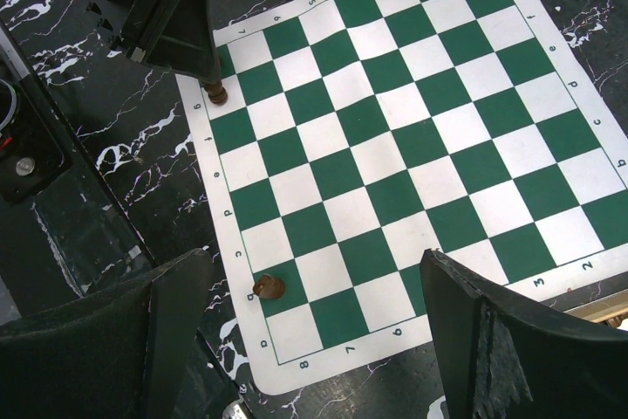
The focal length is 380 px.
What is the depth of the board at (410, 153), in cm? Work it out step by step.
Real size ≈ 33.4 cm
Opposite edges: (213, 224), (594, 88)
Size in the image = √((594 − 213)² + (224 − 88)²) = 405 px
Depth = focal length × real size ÷ size in the image = 380 × 33.4 ÷ 405 = 31.3 cm
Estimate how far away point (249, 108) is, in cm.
34.4
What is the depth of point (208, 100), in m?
0.352
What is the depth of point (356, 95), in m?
0.332
